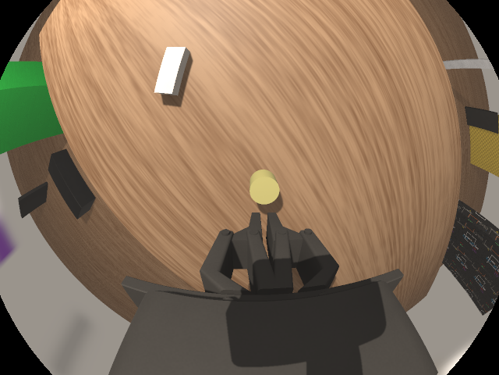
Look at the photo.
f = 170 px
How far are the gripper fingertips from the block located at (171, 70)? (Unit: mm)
171 millimeters
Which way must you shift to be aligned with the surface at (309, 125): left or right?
right
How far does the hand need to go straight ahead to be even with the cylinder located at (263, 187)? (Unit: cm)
5.4 centimeters
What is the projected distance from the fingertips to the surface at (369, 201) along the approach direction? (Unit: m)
0.080 meters
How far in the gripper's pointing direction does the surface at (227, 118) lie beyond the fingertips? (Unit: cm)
7.6 centimeters
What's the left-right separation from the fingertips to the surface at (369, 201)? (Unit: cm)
right: 16.2 centimeters
